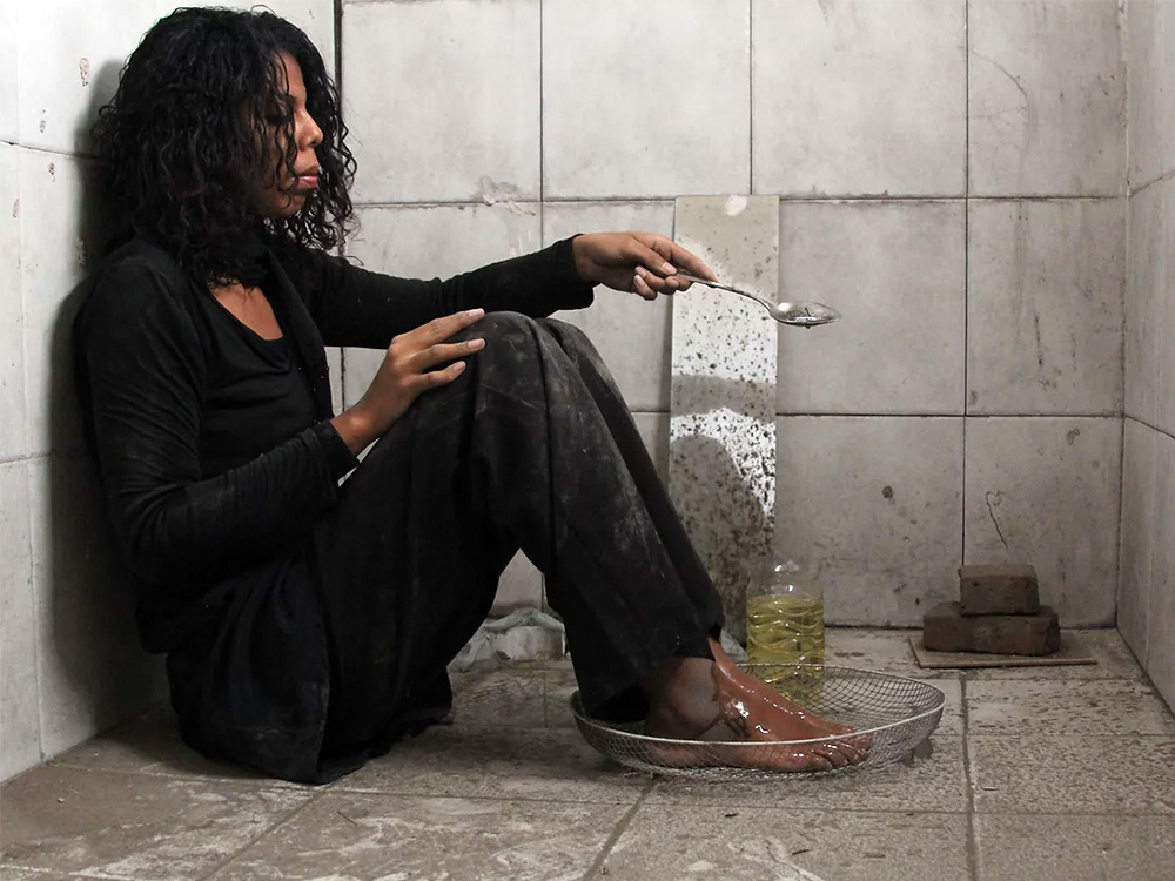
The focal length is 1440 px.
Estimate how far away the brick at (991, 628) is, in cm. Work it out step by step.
Edges: (923, 626), (1060, 632)
True span ≈ 25.9 cm
Span in the image = √((1060 - 923)² + (632 - 626)²) = 137 px
Depth = focal length × true span / span in the image = 1440 × 25.9 / 137 = 272.2 cm
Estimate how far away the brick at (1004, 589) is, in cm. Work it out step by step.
Edges: (959, 589), (1038, 589)
True span ≈ 15.1 cm
Span in the image = 1038 - 959 = 79 px
Depth = focal length × true span / span in the image = 1440 × 15.1 / 79 = 275.2 cm
